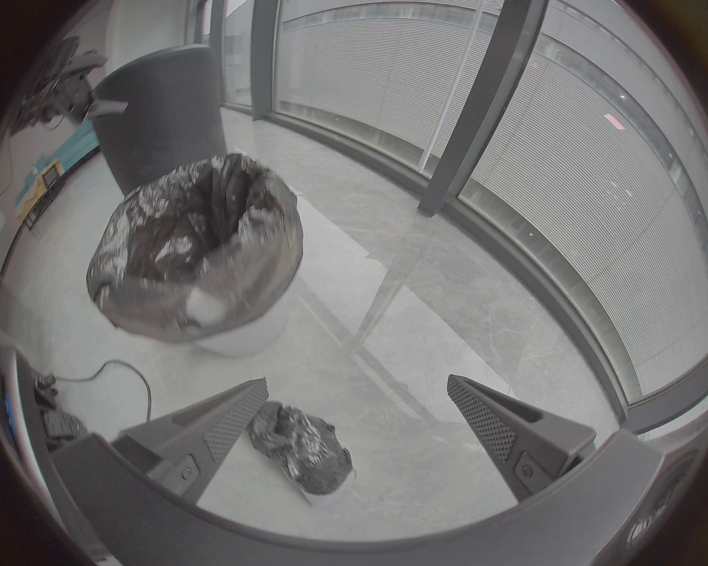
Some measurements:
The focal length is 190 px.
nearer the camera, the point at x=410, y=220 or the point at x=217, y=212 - the point at x=217, y=212
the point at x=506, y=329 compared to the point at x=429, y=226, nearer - the point at x=506, y=329
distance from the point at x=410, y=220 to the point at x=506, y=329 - 42.8 cm
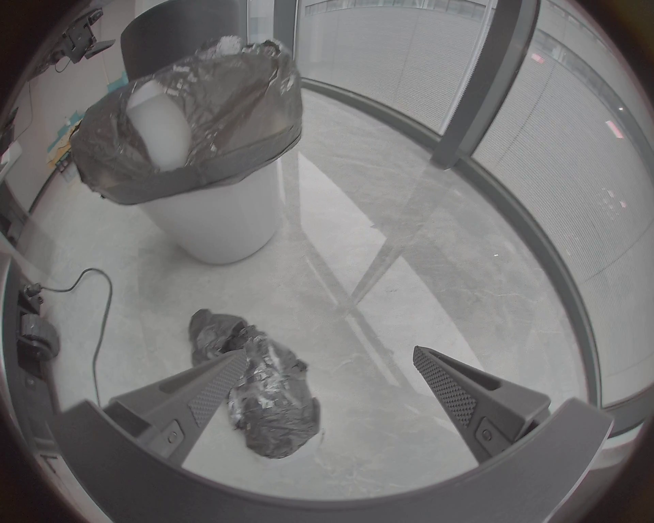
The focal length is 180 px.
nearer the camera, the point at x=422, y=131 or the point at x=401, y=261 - the point at x=401, y=261
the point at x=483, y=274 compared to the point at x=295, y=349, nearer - the point at x=295, y=349
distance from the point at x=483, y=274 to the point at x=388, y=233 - 22.7 cm
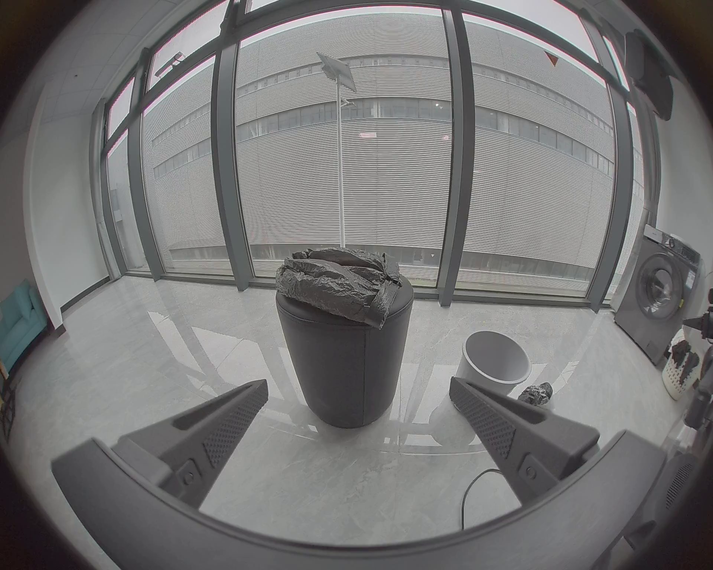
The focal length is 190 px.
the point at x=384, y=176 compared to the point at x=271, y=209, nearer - the point at x=384, y=176
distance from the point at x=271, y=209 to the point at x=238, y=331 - 81.4 cm
